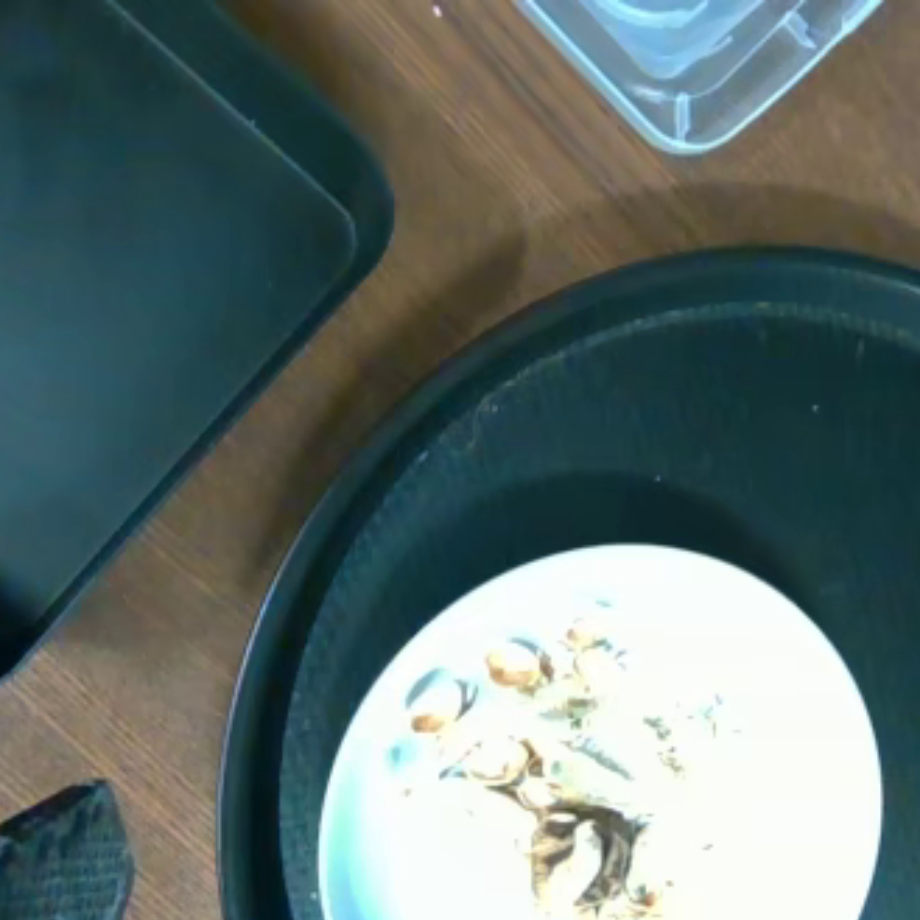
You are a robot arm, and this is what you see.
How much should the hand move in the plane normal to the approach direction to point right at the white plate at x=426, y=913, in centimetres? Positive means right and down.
(-4.8, +17.8)
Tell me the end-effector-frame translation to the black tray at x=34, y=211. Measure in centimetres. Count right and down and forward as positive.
(-15.6, -3.4, +20.0)
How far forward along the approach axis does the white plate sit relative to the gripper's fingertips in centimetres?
13.6
